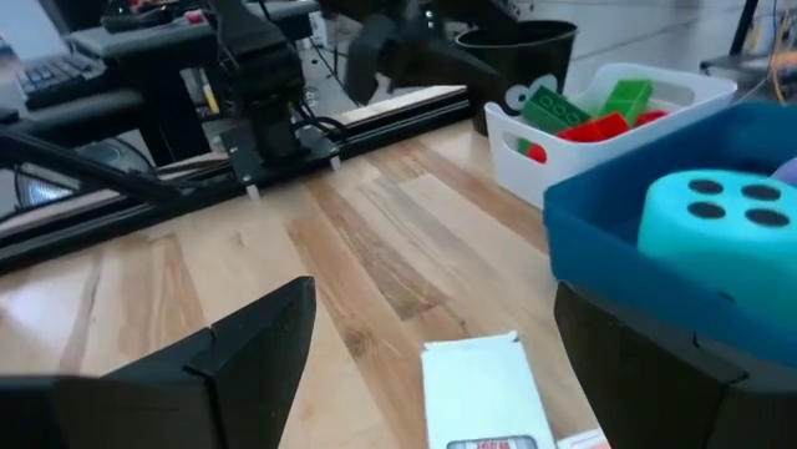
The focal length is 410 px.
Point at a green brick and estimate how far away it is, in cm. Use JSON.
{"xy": [629, 97], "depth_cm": 41.2}
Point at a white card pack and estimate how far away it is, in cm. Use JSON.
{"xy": [486, 413], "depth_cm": 20.9}
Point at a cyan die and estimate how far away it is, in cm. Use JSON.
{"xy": [717, 226], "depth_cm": 20.7}
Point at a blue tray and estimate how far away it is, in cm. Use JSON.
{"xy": [742, 141], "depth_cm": 36.5}
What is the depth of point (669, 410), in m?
0.068
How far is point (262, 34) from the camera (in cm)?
42.6
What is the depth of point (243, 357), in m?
0.067
